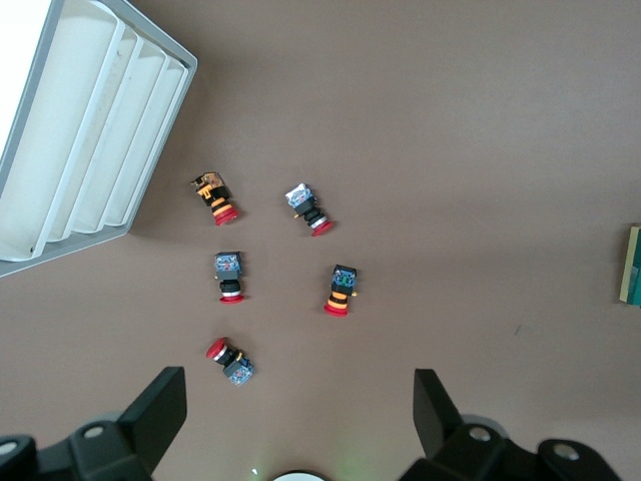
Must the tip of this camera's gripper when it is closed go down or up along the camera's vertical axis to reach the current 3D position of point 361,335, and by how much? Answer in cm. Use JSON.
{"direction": "down", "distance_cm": 8.7}

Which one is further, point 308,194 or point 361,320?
point 361,320

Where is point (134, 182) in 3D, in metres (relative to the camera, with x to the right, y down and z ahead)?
(-0.276, -0.090, 0.564)

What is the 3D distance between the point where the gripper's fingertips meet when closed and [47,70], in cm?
33.7

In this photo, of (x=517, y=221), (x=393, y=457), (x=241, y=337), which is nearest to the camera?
(x=517, y=221)

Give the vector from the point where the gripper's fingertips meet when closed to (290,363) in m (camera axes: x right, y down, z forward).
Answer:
(-0.045, 0.137, 0.490)

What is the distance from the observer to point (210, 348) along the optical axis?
64.9 centimetres

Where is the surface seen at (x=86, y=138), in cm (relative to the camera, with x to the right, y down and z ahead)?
(-25.2, -11.3, 40.9)

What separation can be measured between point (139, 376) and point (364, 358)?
0.385 meters

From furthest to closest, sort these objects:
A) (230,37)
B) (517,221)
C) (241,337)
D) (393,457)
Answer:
(393,457), (241,337), (517,221), (230,37)

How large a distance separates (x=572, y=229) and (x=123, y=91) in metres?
0.655

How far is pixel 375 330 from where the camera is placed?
64.1 centimetres

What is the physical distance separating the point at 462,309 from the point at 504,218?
6.24 inches

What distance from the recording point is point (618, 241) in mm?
608

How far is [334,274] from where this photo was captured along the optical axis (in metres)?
0.622

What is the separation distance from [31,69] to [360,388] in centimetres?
60.1

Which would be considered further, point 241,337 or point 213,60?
point 241,337

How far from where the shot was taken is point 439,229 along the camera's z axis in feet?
1.990

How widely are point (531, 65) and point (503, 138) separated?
0.108m

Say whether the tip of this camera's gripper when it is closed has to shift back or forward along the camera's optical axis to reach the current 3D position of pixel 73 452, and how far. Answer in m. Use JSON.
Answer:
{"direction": "back", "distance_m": 0.065}

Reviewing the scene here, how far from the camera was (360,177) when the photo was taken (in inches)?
23.27

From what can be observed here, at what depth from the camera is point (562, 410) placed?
0.669 metres

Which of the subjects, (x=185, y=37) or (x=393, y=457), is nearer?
(x=185, y=37)

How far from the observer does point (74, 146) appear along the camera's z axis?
1.274 ft

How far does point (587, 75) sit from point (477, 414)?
56.5 cm

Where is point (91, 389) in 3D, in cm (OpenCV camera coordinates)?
(-40.3, 25.1, 66.8)

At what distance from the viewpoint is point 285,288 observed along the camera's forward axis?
2.060 ft
